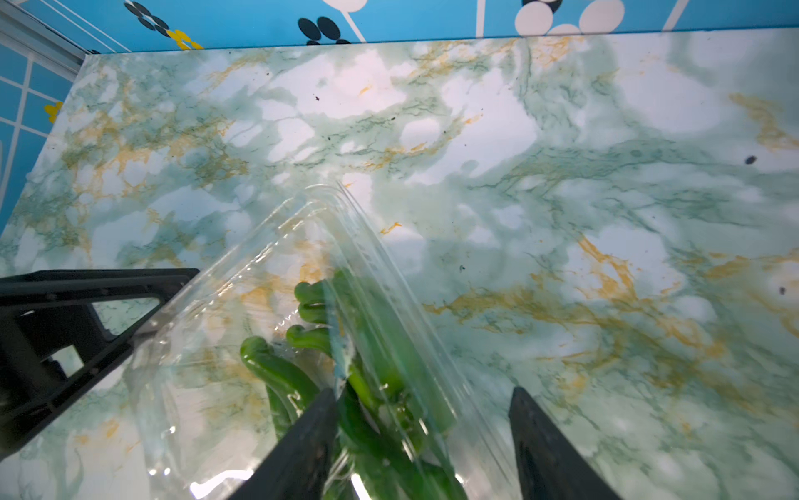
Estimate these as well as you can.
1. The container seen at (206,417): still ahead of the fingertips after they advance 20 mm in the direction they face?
Yes.
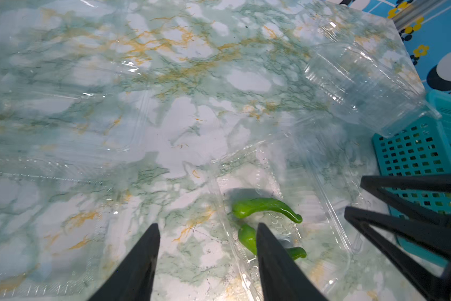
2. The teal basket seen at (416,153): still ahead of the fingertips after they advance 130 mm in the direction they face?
Yes.
